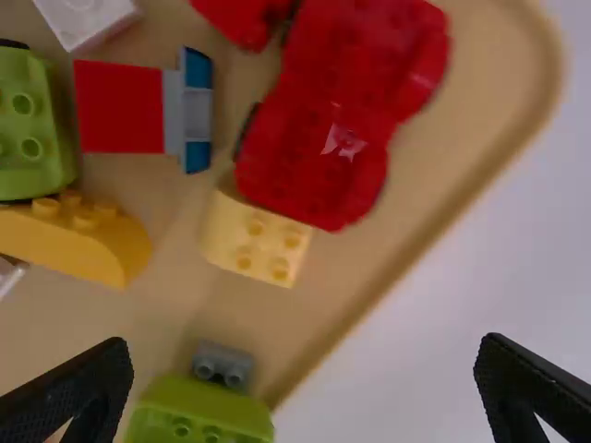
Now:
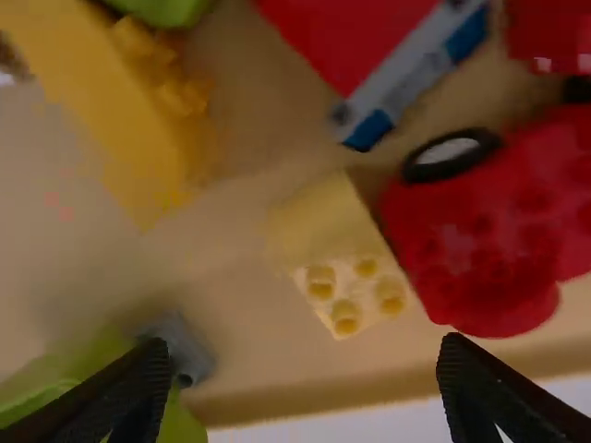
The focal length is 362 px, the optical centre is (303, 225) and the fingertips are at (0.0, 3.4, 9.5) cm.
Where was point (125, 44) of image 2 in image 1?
[43, 213]
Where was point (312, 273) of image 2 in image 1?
[234, 258]
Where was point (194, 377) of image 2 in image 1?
[239, 375]
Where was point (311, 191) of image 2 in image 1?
[207, 213]
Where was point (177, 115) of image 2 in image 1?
[93, 229]
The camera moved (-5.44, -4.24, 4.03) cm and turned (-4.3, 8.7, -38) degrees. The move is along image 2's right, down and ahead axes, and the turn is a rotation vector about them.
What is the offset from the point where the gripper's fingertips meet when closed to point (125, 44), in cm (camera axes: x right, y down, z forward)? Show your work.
Match in image 1: (43, 213)
Lens distortion: small
With the camera's turn undone = (43, 213) rotated by (4.3, -8.7, 38) degrees = (30, -17)
Parallax in x = 30 - 125 = -95 px
Pixels from centre = 30 - 303 = -273 px
Depth = (focal length * move right - pixels from centre * move ahead) / parallax = (362 * (-5.44) - (-273) * 4.03) / (-95) = (-1969.28 - (-1100.19)) / (-95) = -869.09 / (-95) = 9.1 cm
Right of the camera = (x - centre x) * depth / focal length = (125 - 303) * 9.1 / 362 = -4.5 cm
Down from the camera = (y - centre y) * depth / focal length = (44 - 225) * 9.1 / 362 = -4.5 cm
From the fingertips = (right, down, depth) - fingertips = (-4.5, -4.5, 9.1) - (0.0, 3.4, 9.5) = (-4.5, -7.9, -0.4) cm
Between the fingers? no
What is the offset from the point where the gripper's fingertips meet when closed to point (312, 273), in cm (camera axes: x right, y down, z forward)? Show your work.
Match in image 1: (234, 258)
Lens distortion: small
With the camera's turn undone = (234, 258) rotated by (4.3, -8.7, 38) degrees = (182, 164)
Parallax in x = 182 - 312 = -130 px
Pixels from centre = 182 - 303 = -121 px
Depth = (focal length * move right - pixels from centre * move ahead) / parallax = (362 * (-5.44) - (-121) * 4.03) / (-130) = (-1969.28 - (-487.63)) / (-130) = -1481.65 / (-130) = 11.4 cm
Right of the camera = (x - centre x) * depth / focal length = (312 - 303) * 11.4 / 362 = 0.3 cm
Down from the camera = (y - centre y) * depth / focal length = (273 - 225) * 11.4 / 362 = 1.5 cm
From the fingertips = (right, down, depth) - fingertips = (0.3, 1.5, 11.4) - (0.0, 3.4, 9.5) = (0.3, -1.9, 1.9) cm
Between the fingers? no
